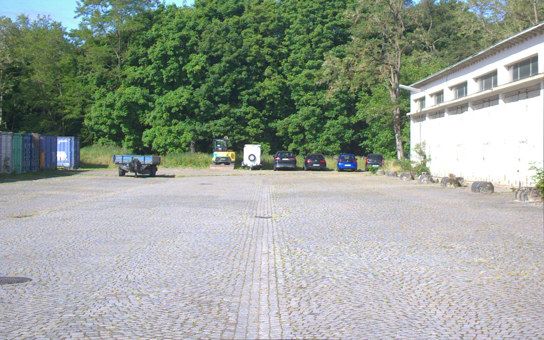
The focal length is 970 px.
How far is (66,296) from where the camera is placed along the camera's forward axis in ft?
33.2

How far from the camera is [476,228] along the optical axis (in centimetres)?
1867

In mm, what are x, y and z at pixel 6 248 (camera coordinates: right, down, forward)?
(-4117, 1267, 15182)

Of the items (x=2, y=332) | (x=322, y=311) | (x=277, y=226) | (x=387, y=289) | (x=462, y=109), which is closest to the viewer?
(x=2, y=332)

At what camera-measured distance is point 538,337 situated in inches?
307

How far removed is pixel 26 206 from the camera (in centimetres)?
2801

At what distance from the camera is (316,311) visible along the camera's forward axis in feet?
30.9

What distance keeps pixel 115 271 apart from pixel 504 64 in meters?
30.4

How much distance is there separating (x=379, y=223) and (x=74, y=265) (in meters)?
9.09

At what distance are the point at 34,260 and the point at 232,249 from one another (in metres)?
3.41

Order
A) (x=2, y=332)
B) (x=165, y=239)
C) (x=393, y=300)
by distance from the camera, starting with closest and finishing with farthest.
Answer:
(x=2, y=332) < (x=393, y=300) < (x=165, y=239)

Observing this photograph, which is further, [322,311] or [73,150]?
[73,150]

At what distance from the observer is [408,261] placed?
13.4 m

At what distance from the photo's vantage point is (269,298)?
34.0 feet

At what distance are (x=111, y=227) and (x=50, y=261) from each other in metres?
6.42

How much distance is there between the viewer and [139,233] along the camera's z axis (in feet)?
59.4

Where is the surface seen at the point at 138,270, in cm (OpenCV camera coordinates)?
(-168, 131, 1237)

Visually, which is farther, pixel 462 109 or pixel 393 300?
pixel 462 109

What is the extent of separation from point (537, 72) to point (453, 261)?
2412 cm

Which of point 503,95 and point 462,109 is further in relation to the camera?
point 462,109

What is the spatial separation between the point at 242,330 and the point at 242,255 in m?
6.21

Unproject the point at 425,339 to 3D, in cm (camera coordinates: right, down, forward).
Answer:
(126, 139, 784)

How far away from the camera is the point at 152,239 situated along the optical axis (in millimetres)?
16905
